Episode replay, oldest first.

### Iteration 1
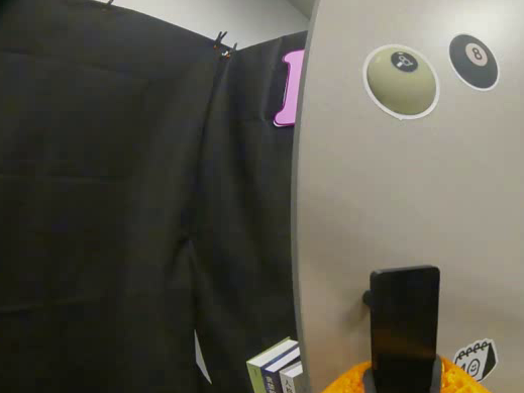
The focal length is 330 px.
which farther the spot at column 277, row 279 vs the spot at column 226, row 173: The spot at column 226, row 173.
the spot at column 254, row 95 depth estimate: 99.1 centimetres.
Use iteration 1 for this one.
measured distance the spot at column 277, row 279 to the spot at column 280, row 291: 3.7 centimetres.

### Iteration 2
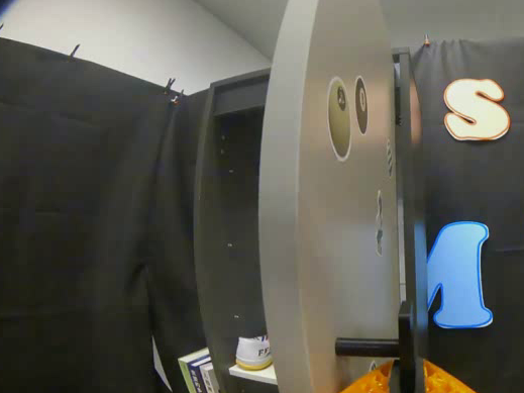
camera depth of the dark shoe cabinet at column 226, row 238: 60.0 centimetres.
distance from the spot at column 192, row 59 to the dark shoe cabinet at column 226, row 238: 158.6 centimetres.
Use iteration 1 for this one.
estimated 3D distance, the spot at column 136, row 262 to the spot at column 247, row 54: 80.8 centimetres.
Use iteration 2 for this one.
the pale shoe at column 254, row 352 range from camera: 53.1 centimetres.

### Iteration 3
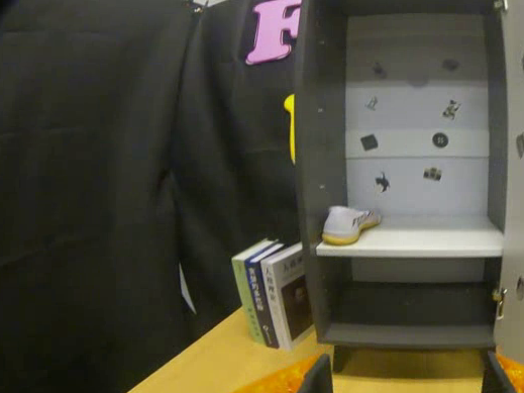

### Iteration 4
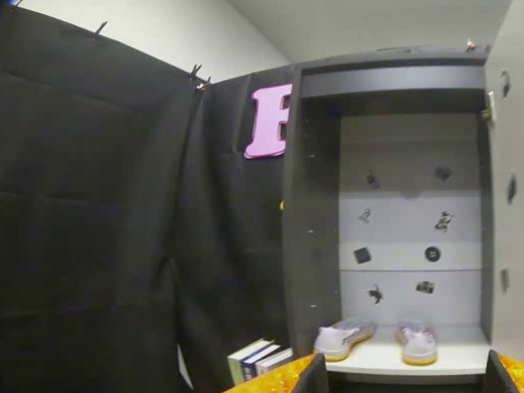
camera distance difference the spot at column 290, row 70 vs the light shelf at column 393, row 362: 61.4 centimetres.
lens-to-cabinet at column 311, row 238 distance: 60.1 centimetres.

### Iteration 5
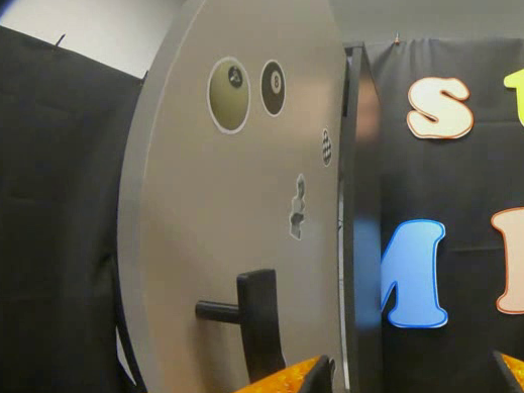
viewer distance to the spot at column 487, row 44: 68.3 centimetres.
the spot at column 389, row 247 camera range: 72.7 centimetres.
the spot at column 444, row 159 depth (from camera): 69.5 centimetres.

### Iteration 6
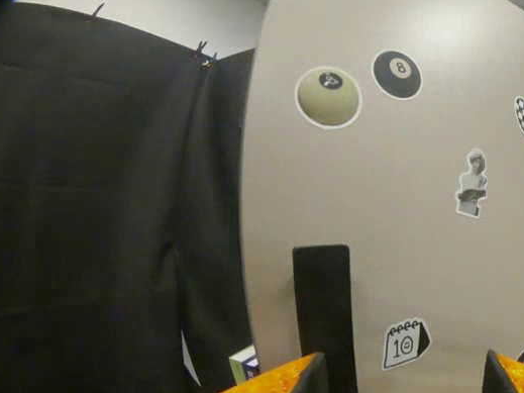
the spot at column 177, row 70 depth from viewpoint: 111.2 centimetres.
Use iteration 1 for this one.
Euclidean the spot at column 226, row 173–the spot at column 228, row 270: 31.4 centimetres.
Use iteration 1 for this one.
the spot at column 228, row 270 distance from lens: 94.5 centimetres.
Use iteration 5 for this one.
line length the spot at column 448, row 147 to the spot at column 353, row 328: 56.0 centimetres.
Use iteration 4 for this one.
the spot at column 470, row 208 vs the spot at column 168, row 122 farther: The spot at column 168, row 122.
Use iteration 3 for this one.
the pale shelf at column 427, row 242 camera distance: 50.2 centimetres.
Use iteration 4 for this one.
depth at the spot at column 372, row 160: 78.7 centimetres.
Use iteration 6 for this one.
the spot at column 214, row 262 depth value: 96.7 centimetres.
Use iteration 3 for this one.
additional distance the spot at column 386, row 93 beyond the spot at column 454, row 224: 12.5 centimetres.
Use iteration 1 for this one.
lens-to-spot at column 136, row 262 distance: 89.3 centimetres.
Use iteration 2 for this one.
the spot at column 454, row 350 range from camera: 60.8 centimetres.
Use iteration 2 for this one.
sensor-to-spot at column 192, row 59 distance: 178.4 centimetres.
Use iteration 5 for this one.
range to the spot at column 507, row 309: 53.8 centimetres.
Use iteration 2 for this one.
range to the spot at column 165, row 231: 114.6 centimetres.
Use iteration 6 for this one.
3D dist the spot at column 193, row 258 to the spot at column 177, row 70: 72.7 centimetres.
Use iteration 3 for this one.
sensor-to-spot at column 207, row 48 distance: 106.1 centimetres.
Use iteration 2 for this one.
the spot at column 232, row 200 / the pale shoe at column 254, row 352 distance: 30.9 centimetres.
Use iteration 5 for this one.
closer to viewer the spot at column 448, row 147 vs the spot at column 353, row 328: The spot at column 353, row 328.
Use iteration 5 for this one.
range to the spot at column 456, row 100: 70.6 centimetres.
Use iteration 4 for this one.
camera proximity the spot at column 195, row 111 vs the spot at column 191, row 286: The spot at column 191, row 286.
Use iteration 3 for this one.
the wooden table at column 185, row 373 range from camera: 65.4 centimetres.
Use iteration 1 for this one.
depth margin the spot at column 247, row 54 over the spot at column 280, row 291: 21.0 centimetres.
